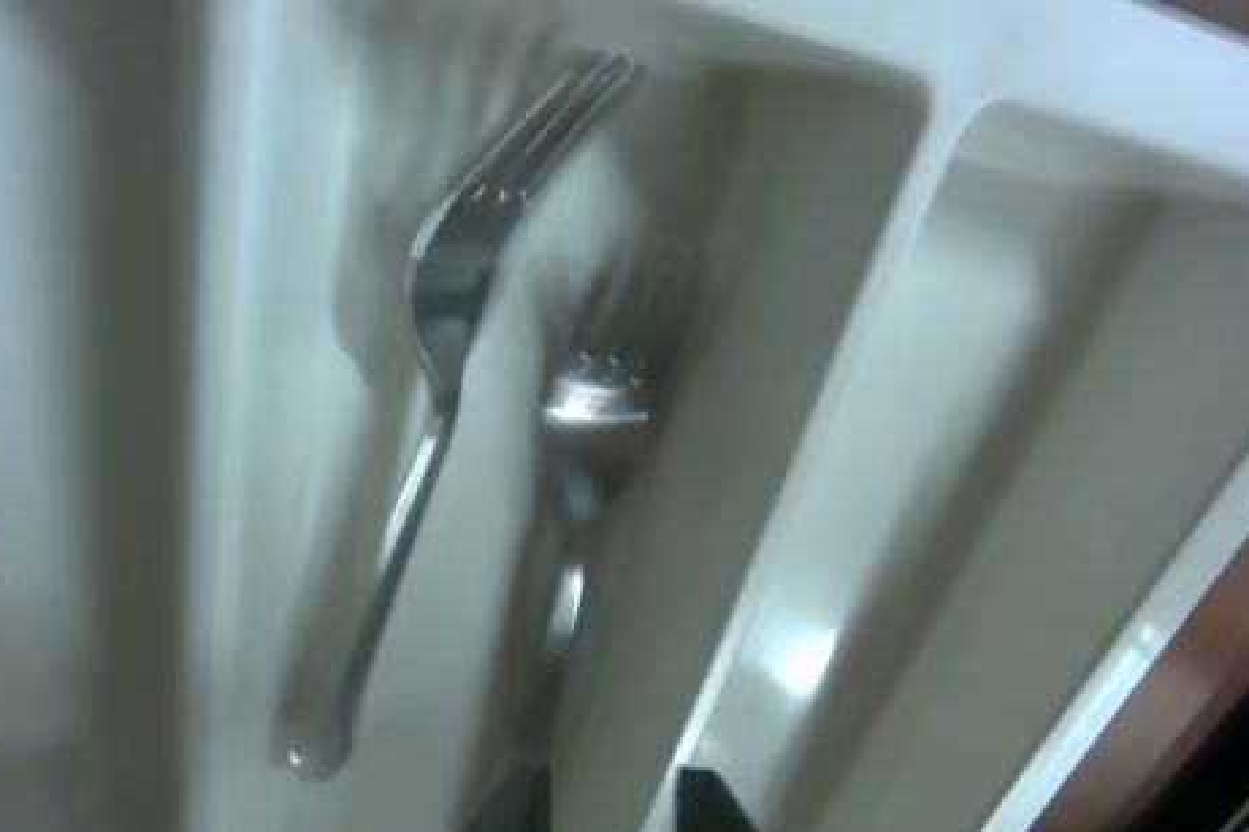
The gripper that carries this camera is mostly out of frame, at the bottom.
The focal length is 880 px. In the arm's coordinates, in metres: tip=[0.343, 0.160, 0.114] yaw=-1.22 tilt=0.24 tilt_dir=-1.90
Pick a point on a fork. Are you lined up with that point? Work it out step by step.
Fork: pixel (470, 226)
Going straight down, the gripper lands at: (507, 350)
Offset right in the image ≈ -0.006 m
Offset up in the image ≈ 0.028 m
Image right, in the arm's axes = (cos(yaw), sin(yaw)) = (cos(-1.22), sin(-1.22)) = (0.344, -0.939)
Image up, in the arm's axes = (-sin(yaw), cos(yaw)) = (0.939, 0.344)
Move = offset right * image right + offset up * image up = -0.006 * (0.344, -0.939) + 0.028 * (0.939, 0.344) = (0.024, 0.015) m
New position = tip + move = (0.343, 0.160) + (0.024, 0.015) = (0.367, 0.175) m
Length of the move = sqrt(0.024^2 + 0.015^2) = 0.028 m
Lined up (within 0.02 m)? 0.028 >= 0.02, so no
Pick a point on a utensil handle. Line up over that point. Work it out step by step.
Utensil handle: pixel (321, 703)
Going straight down, the gripper lands at: (507, 350)
Offset right in the image ≈ -0.057 m
Offset up in the image ≈ -0.101 m
Image right, in the arm's axes = (cos(yaw), sin(yaw)) = (cos(-1.22), sin(-1.22)) = (0.344, -0.939)
Image up, in the arm's axes = (-sin(yaw), cos(yaw)) = (0.939, 0.344)
Move = offset right * image right + offset up * image up = -0.057 * (0.344, -0.939) + (-0.101) * (0.939, 0.344) = (-0.114, 0.019) m
New position = tip + move = (0.343, 0.160) + (-0.114, 0.019) = (0.229, 0.179) m
Length of the move = sqrt((-0.114)^2 + 0.019^2) = 0.116 m
Lined up already (within 0.02 m)? 0.116 >= 0.02, so no
